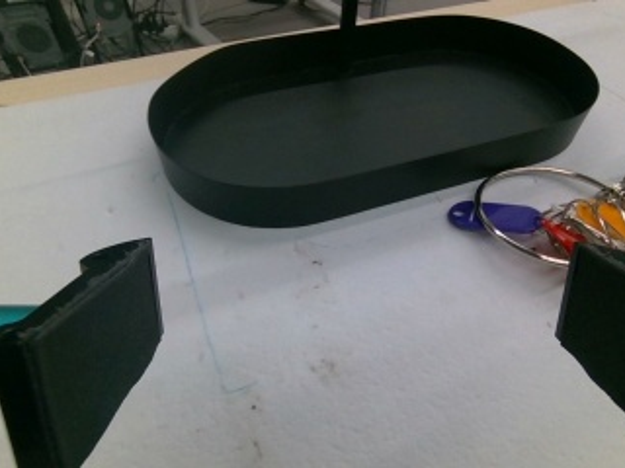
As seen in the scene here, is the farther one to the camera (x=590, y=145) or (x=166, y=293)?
(x=590, y=145)

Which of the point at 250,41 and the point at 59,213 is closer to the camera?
the point at 59,213

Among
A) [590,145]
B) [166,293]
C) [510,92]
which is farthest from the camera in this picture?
[510,92]

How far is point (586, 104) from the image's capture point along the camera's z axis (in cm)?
28.3

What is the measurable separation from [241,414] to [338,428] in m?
0.039

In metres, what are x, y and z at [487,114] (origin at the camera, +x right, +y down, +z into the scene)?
(0.126, -0.086, 0.303)

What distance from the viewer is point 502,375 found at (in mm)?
178

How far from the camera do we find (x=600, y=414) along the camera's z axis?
0.167 meters

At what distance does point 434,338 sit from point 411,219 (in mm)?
72

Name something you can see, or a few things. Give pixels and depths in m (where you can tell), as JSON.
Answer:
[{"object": "tray", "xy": [372, 192], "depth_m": 0.229}, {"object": "key ring", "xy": [586, 209]}]

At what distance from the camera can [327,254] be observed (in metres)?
0.220

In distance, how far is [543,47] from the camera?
322mm

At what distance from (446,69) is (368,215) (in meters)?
0.180

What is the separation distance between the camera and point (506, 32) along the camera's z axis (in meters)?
0.336

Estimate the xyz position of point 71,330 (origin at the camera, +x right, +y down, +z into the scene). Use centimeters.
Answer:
(-3.4, 1.4, 6.0)

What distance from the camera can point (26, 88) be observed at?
1.167 feet

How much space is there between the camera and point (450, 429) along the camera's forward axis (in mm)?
164

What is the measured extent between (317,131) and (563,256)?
6.50 inches
